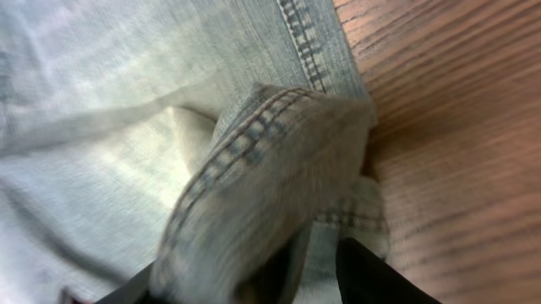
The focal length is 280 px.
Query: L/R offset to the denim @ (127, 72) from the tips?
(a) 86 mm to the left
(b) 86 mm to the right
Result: (a) 86 mm to the left
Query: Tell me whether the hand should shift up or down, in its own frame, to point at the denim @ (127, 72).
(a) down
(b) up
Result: (b) up
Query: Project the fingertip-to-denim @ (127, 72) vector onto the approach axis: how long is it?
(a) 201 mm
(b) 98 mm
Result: (b) 98 mm
